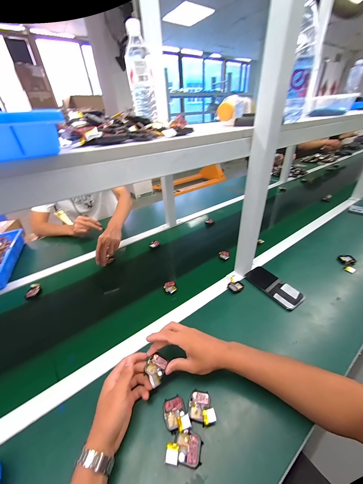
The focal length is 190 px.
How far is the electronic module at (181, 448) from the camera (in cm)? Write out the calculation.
Edges: (166, 450), (200, 450)
Actual size ≈ 5.7 cm
Size in the image = 200 - 166 = 34 px
Distance = focal length · actual size / size in the image = 190 · 5.7 / 34 = 31.9 cm
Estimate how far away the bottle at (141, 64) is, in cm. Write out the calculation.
Edges: (134, 17), (150, 121)
Actual size ≈ 27.9 cm
Size in the image = √((150 - 134)² + (121 - 17)²) = 105 px
Distance = focal length · actual size / size in the image = 190 · 27.9 / 105 = 50.5 cm
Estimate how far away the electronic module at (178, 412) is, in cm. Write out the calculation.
Edges: (171, 398), (182, 431)
Actual size ≈ 6.3 cm
Size in the image = √((182 - 171)² + (431 - 398)²) = 35 px
Distance = focal length · actual size / size in the image = 190 · 6.3 / 35 = 34.2 cm
